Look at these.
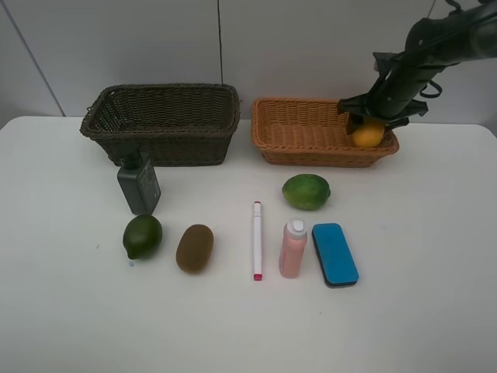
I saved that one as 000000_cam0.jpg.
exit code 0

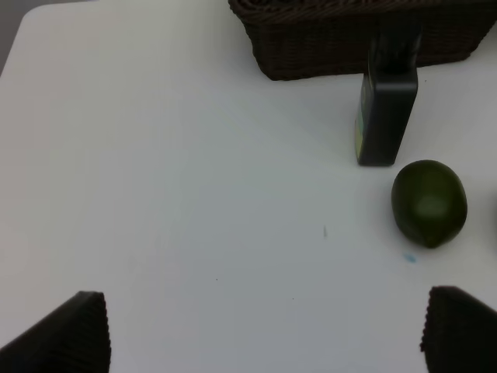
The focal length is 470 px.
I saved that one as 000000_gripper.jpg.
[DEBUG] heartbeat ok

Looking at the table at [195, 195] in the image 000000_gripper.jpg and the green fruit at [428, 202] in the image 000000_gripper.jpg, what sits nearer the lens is the green fruit.
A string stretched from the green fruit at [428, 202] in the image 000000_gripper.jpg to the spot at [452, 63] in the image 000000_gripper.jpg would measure 23 centimetres.
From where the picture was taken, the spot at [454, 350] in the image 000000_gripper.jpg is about 10 centimetres away.
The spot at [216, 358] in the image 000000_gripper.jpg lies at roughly 35 centimetres from the camera.
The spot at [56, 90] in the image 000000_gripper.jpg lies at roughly 52 centimetres from the camera.
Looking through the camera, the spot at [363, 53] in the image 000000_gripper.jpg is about 49 centimetres away.
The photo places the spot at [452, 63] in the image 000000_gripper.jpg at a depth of 52 centimetres.
